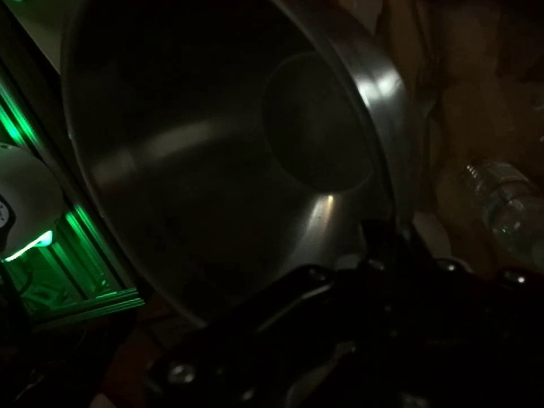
Input: Estimate the distance between the camera and pixel (x=218, y=369).
Options: 8.7 cm | 13.8 cm
Output: 8.7 cm
Input: Which one is deeper in the image, pixel (x=196, y=185) or pixel (x=461, y=42)?
Options: pixel (x=196, y=185) | pixel (x=461, y=42)
Output: pixel (x=461, y=42)
Input: Next, the distance between pixel (x=196, y=185) and pixel (x=510, y=265).
Options: 49.9 cm | 93.6 cm
Output: 49.9 cm
Input: Which is at less depth: pixel (x=514, y=92) or pixel (x=141, y=145)?
Options: pixel (x=514, y=92) | pixel (x=141, y=145)
Output: pixel (x=141, y=145)
Input: Which is further into the scene, pixel (x=80, y=205) or pixel (x=510, y=265)?
Options: pixel (x=510, y=265) | pixel (x=80, y=205)
Output: pixel (x=80, y=205)
Input: What distance separates pixel (x=218, y=369) from pixel (x=141, y=145)?
Options: 37.0 cm | 20.1 cm
Output: 20.1 cm
